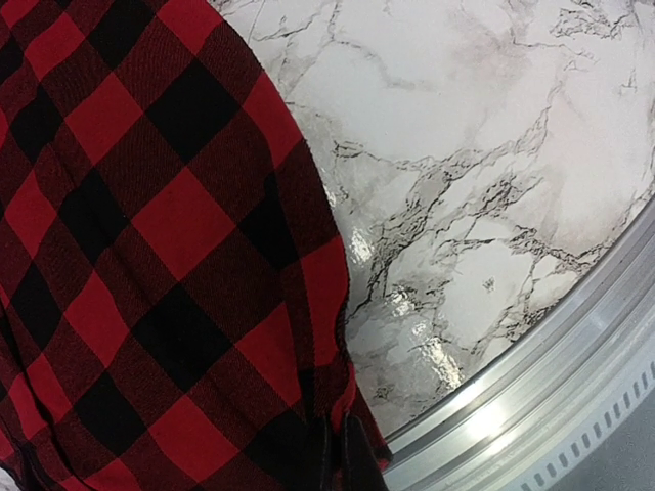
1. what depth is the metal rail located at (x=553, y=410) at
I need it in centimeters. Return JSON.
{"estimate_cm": 16.5}
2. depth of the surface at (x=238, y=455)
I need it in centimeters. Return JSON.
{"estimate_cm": 14.8}
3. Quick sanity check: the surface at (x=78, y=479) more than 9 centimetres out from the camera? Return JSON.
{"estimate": true}
